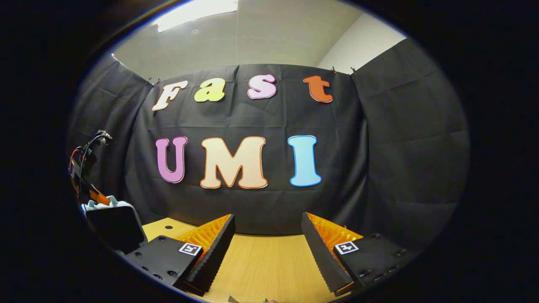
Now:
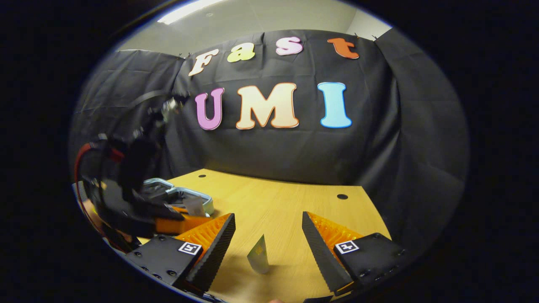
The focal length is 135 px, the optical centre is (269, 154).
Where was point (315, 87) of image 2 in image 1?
[285, 142]
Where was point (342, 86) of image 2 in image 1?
[313, 139]
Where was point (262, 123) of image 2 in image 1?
[229, 184]
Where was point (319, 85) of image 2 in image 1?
[289, 139]
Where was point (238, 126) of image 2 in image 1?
[202, 184]
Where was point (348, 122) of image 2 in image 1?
[318, 179]
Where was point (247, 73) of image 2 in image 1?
[214, 120]
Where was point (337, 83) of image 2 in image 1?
[309, 137]
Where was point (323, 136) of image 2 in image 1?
[292, 195]
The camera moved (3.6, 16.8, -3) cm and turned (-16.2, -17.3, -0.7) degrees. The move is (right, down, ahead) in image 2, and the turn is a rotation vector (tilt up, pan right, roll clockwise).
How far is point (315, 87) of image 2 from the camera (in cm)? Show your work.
In image 1: (285, 142)
Lens distortion: too large to triangulate
Depth by eye ≈ 66.4 cm
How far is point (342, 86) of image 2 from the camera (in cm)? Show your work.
In image 1: (313, 139)
Lens distortion: too large to triangulate
Depth by eye ≈ 61.6 cm
